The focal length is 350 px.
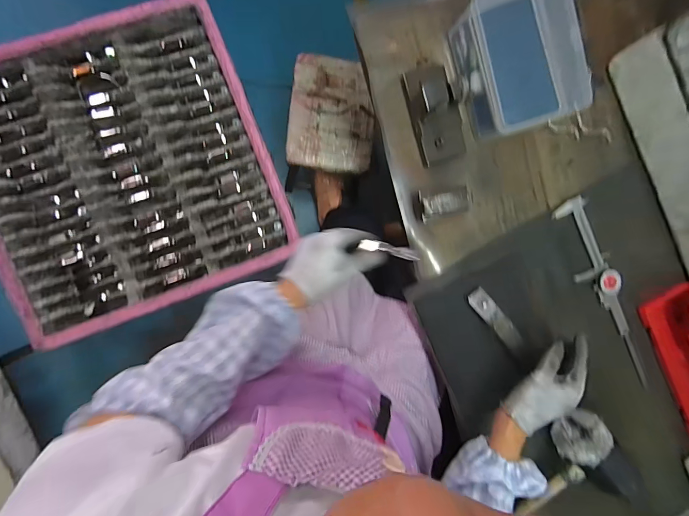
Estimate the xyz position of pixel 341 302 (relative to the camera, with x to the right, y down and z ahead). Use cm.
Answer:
(-0.5, 7.9, 61.5)

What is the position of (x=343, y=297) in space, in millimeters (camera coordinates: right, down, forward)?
(-2, 70, 616)

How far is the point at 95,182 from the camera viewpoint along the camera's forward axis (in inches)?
28.74

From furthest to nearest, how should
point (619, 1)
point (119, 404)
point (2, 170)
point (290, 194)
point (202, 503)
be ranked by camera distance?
point (290, 194)
point (2, 170)
point (619, 1)
point (119, 404)
point (202, 503)

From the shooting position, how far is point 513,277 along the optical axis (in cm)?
55.1

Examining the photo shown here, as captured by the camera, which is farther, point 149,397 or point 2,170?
point 2,170

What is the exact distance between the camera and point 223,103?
29.26 inches

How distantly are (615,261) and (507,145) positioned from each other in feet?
1.24

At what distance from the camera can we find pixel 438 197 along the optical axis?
1.536 ft

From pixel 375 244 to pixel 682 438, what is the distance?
65.3cm

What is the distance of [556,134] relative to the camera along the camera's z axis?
1.787 feet

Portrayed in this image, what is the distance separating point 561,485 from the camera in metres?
0.55

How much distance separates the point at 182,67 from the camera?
725 mm

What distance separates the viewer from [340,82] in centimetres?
89.2

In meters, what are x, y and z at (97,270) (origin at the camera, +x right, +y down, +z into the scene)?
(-0.506, 0.025, 0.715)

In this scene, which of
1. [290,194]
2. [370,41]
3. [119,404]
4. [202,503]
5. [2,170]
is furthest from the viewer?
[290,194]

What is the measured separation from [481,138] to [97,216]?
0.72 meters

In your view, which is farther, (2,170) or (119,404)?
(2,170)

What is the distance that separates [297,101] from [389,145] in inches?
19.00

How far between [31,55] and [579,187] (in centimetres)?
101.5

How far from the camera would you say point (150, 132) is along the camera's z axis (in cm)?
69.7

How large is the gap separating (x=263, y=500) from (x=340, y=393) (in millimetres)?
295

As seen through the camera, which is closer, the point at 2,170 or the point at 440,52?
the point at 440,52
